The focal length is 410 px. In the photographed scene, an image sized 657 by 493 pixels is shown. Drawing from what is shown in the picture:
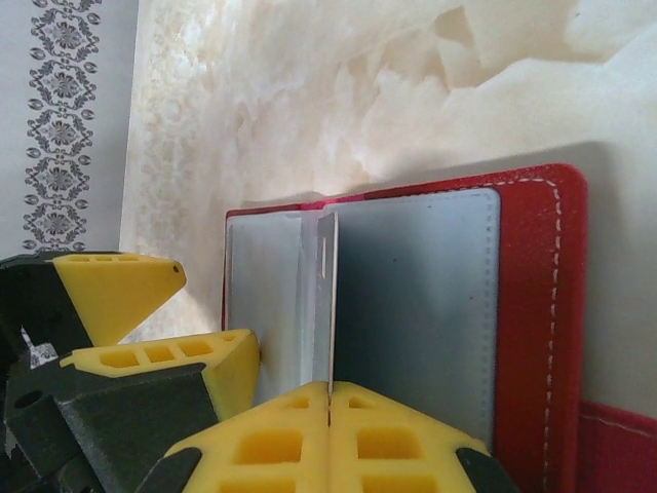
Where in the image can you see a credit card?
(332,298)

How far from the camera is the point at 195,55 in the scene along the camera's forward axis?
277 millimetres

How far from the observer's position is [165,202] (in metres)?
0.327

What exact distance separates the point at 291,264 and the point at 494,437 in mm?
83

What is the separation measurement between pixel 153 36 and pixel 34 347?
1.089ft

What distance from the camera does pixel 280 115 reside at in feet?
0.560

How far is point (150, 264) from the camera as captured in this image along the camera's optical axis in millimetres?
220

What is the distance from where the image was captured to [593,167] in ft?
0.236

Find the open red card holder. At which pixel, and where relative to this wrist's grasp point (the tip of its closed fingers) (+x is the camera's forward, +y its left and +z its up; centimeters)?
(534,308), offset (-1.9, -3.8, 2.5)

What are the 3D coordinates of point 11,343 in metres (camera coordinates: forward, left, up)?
(0.151, 0.119, -0.035)

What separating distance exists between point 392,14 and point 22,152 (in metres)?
0.560

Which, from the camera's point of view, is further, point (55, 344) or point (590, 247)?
point (55, 344)

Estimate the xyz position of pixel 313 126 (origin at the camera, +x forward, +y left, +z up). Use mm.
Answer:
(149, 6, 46)

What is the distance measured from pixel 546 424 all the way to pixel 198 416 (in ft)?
0.307

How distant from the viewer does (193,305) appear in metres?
0.259

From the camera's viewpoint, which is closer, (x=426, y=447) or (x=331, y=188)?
(x=426, y=447)

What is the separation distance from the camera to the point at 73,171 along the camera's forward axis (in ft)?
1.748

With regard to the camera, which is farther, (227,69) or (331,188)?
(227,69)

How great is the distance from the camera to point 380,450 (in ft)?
0.237
